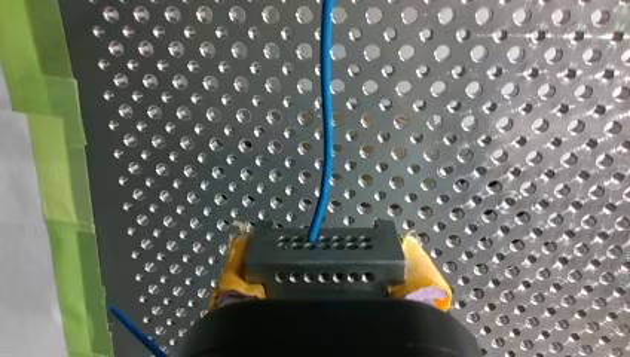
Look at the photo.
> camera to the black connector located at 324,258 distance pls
The camera is 11.5 cm from the black connector located at 324,258.
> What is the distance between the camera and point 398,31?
25.5 cm or so.
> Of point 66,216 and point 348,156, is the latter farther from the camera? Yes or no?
No
